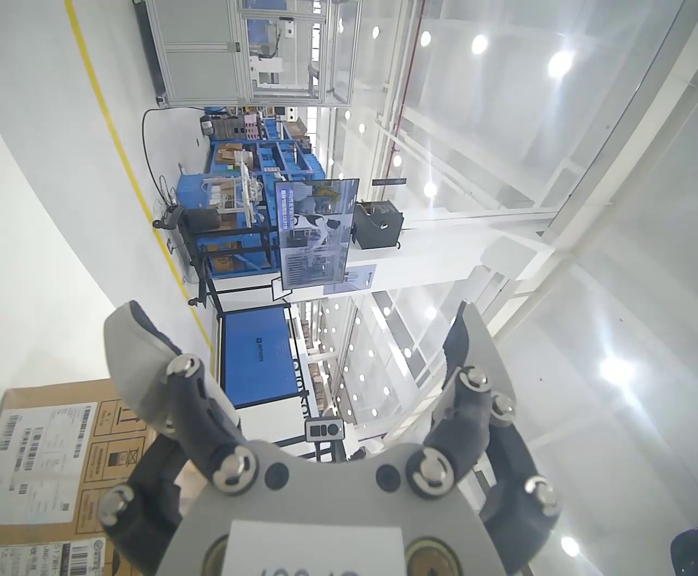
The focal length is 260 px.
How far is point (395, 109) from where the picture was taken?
467.6cm

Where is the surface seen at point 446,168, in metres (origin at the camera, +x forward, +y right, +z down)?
(4.620, 2.037, -2.239)

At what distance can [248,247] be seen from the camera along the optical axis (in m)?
3.090

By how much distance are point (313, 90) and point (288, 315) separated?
3089 mm

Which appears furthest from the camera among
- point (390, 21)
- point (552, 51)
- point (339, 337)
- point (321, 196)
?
point (339, 337)

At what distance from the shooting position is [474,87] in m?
3.938

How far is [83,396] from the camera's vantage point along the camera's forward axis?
0.807ft

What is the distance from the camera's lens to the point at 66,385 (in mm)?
253

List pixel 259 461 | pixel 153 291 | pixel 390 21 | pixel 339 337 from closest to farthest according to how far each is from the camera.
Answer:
pixel 259 461
pixel 153 291
pixel 390 21
pixel 339 337

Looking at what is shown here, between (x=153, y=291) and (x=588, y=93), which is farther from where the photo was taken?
(x=588, y=93)

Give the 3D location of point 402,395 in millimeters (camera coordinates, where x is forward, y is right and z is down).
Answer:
(5889, 1553, 2321)

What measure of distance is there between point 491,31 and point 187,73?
4.264 meters

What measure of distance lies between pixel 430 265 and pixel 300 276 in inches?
95.81

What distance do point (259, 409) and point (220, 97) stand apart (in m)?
3.510

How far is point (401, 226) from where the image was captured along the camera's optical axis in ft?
13.323

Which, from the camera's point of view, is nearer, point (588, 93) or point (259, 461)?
point (259, 461)

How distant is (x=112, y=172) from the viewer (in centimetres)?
159.3

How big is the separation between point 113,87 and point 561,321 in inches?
254.34

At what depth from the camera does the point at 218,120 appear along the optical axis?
4750mm

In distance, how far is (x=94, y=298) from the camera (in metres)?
0.399

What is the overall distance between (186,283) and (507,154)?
5214 mm

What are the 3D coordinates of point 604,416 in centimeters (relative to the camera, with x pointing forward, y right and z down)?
(358.0, 405.9, 184.2)

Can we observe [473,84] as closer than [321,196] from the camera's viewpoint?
No
